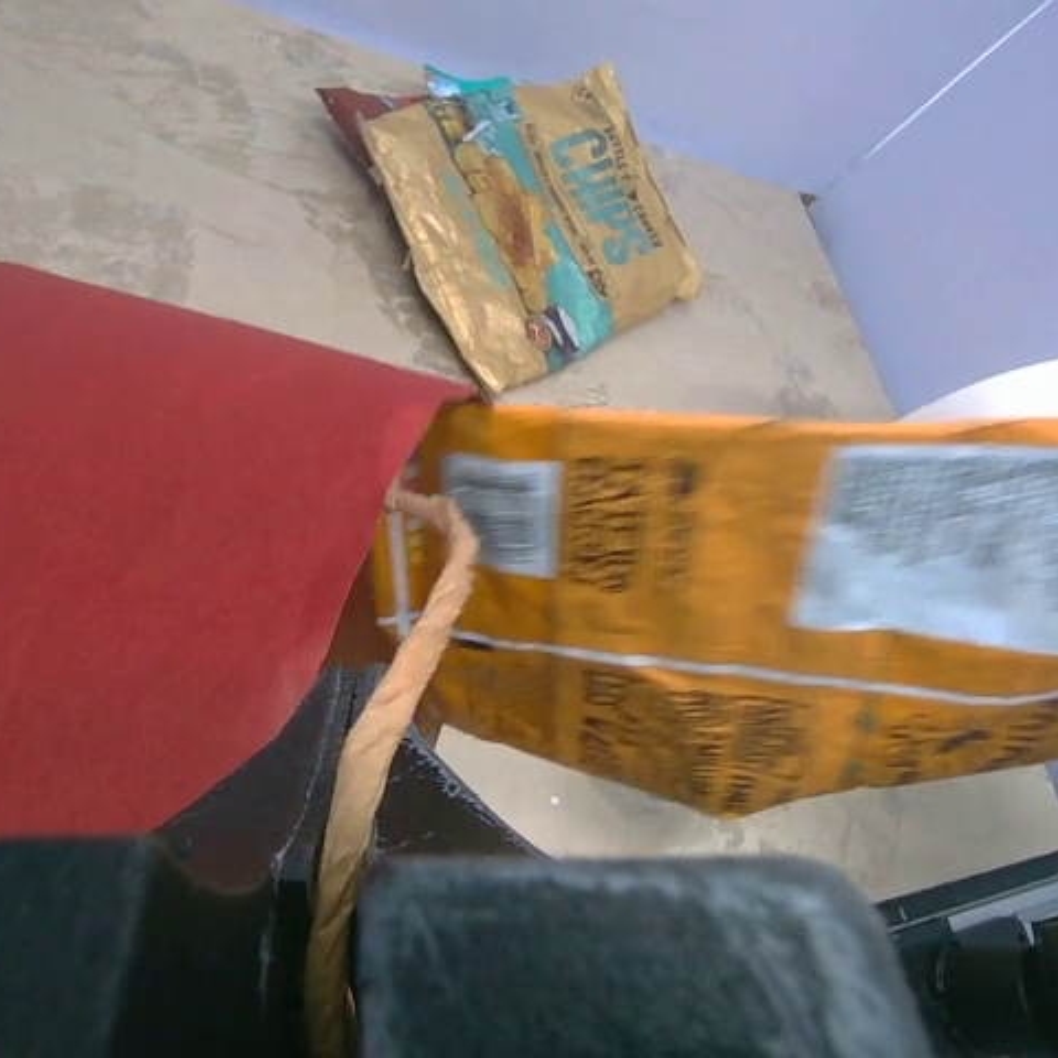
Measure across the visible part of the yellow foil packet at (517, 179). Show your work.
Real size ≈ 22.2 cm
Endpoints: (475, 81), (590, 348)
Size in the image = sqrt((590 - 475)^2 + (348 - 81)^2) = 291 px
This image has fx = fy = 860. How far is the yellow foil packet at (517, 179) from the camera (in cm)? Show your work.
Depth = focal length * real size / size in the image = 860 * 22.2 / 291 = 65.6 cm
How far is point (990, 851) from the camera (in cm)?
65.8
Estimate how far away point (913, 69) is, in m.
0.853
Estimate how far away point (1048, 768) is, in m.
0.772
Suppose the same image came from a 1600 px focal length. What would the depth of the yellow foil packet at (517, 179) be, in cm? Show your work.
Depth = focal length * real size / size in the image = 1600 * 22.2 / 291 = 122.1 cm
